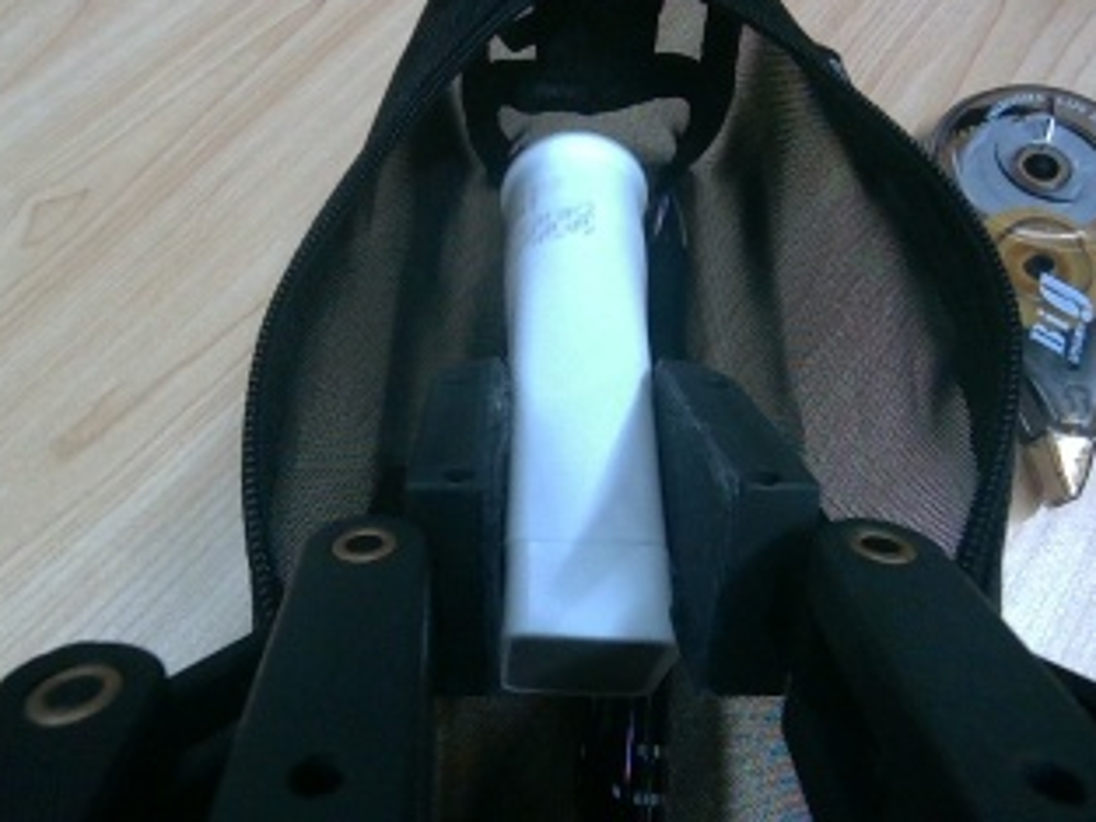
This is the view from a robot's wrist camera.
**If the picture were flipped upside down, would the black zip pouch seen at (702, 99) be below the white tube?**
Yes.

**Suppose the wrist-camera picture is spun 180 degrees. Of the black zip pouch or the white tube, which ends up closer to the image's bottom?**
The black zip pouch.

